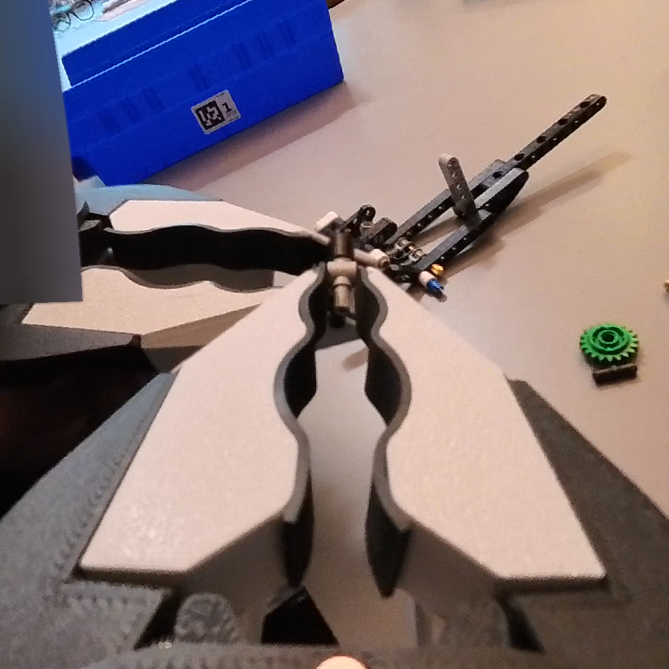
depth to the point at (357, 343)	276 mm
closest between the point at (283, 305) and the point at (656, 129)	the point at (283, 305)
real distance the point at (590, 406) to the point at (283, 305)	146 mm
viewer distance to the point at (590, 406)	206 mm
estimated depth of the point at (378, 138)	429 mm
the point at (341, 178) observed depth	403 mm
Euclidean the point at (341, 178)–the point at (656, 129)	207 mm
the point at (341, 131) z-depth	460 mm
